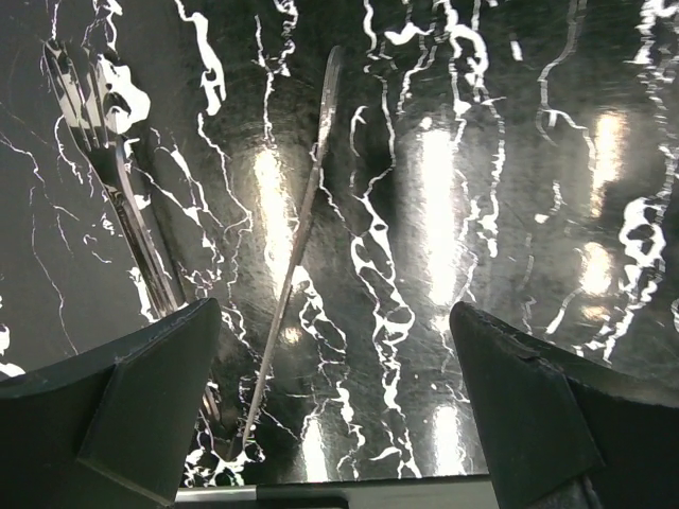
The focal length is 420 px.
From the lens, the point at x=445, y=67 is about 225 millimeters away.
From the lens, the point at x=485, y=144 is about 237 millimeters away.
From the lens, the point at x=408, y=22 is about 219 millimeters away.
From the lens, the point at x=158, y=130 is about 241 millimeters away.
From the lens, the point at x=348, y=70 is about 227 millimeters away.
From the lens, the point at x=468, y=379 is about 130 millimeters away.
